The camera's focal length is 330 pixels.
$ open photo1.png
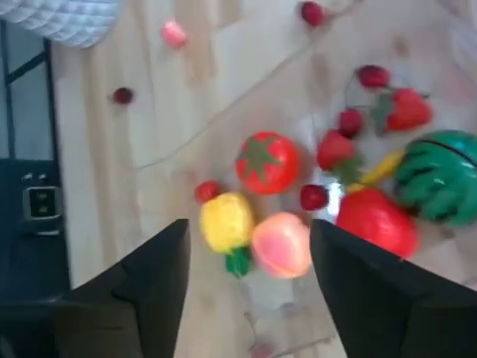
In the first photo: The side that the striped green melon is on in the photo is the right.
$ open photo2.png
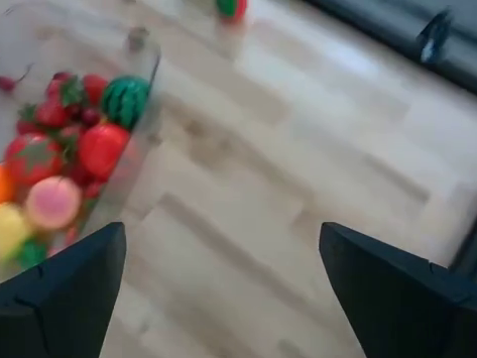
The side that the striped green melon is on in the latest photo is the left.
